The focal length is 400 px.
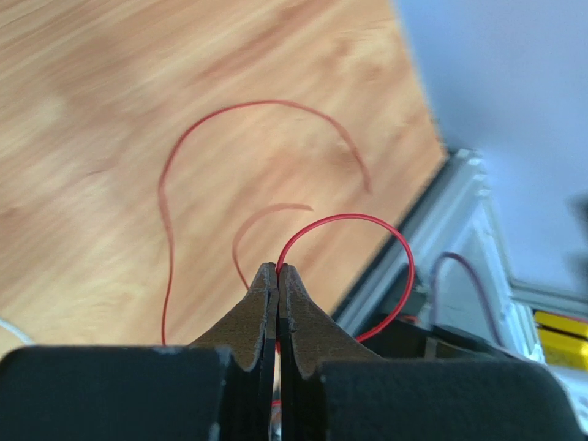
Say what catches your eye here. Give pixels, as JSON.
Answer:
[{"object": "red cable", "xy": [162, 196]}]

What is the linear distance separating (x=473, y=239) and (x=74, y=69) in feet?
1.834

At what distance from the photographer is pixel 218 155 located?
31.4 cm

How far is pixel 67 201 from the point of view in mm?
245

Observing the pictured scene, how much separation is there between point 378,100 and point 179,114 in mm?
235

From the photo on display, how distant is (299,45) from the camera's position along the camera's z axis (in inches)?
14.06

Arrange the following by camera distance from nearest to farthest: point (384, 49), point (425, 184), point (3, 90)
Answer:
point (3, 90) → point (384, 49) → point (425, 184)

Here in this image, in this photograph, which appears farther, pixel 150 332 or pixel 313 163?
pixel 313 163

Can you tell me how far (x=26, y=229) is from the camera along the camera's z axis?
9.11 inches

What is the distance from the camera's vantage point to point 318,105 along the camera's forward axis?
379 mm

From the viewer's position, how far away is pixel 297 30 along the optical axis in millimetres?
354

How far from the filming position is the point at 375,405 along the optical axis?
3.0cm

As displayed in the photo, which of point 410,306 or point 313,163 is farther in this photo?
point 410,306

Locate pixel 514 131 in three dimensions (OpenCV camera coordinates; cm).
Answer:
(27.9, -11.2, 51.1)

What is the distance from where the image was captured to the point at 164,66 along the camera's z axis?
278mm

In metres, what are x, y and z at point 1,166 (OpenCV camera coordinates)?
(-0.168, -0.031, 0.221)

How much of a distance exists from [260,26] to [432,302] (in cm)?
39.1

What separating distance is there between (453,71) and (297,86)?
0.773 ft
